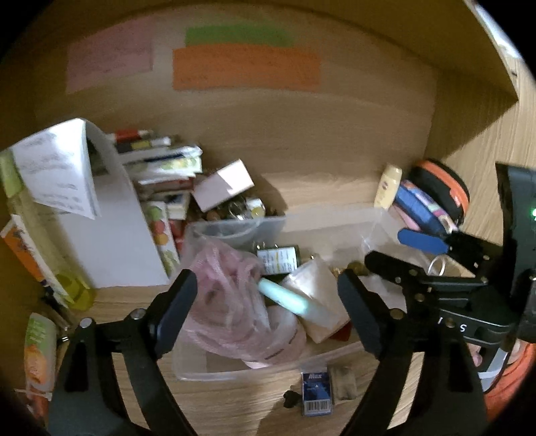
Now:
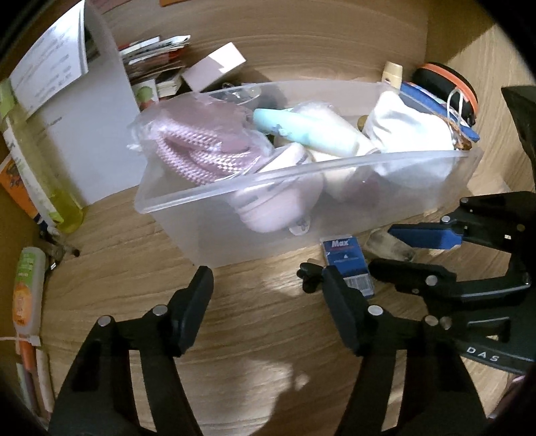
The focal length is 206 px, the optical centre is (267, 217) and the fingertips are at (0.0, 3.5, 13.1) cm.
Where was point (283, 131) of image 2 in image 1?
[281, 304]
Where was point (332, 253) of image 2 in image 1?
[308, 382]
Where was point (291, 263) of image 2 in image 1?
[275, 385]
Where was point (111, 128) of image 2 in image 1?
[123, 240]
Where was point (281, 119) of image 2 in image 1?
[280, 296]
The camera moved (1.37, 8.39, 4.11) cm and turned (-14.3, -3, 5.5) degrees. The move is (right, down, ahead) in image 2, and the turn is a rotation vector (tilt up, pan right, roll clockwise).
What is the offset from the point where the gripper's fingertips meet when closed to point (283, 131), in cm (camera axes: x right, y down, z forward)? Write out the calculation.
Same point in image 1: (281, 304)
Lens distortion: too large to triangulate
Estimated depth ≈ 12.5 cm
Right of the camera ≈ 1.1 cm
Down from the camera ≈ -5.5 cm
Offset = (right, down, depth) - fingertips = (1.1, -5.5, 12.5) - (0.0, 3.5, 13.1) = (1.1, -9.0, -0.6) cm
Would closing now pinch that exact spot? no
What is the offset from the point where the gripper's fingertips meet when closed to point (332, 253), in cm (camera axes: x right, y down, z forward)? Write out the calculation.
Same point in image 1: (308, 382)
Lens distortion: too large to triangulate
Estimated depth ≈ 13.3 cm
Right of the camera ≈ 4.4 cm
Down from the camera ≈ 2.4 cm
Offset = (right, down, depth) - fingertips = (4.4, 2.4, 13.3) - (0.0, 3.5, 13.1) = (4.4, -1.1, 0.2) cm
Would closing now pinch that exact spot? maybe
